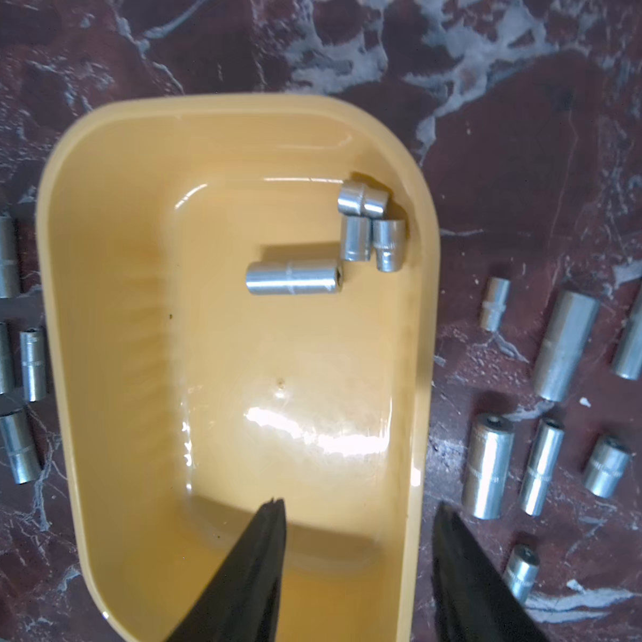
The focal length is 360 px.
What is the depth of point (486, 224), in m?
0.177
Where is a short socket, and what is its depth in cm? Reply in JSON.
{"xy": [610, 458], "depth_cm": 17.4}
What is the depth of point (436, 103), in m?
0.171
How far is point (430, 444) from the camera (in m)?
0.204
